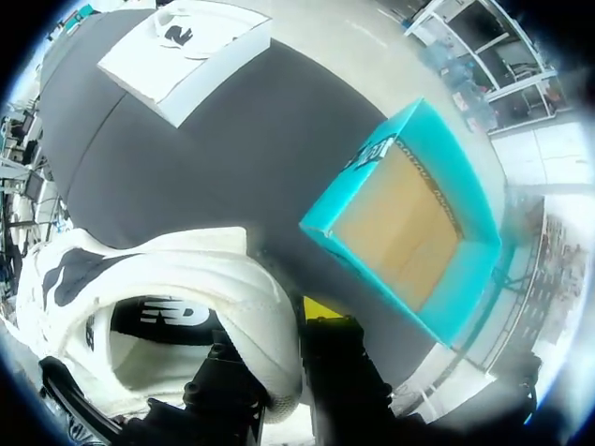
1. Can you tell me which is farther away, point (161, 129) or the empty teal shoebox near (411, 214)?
the empty teal shoebox near (411, 214)
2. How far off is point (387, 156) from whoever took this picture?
37.6 cm
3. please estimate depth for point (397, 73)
38.2 cm
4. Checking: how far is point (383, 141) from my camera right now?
23.3 cm
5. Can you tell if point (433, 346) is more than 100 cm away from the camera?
no
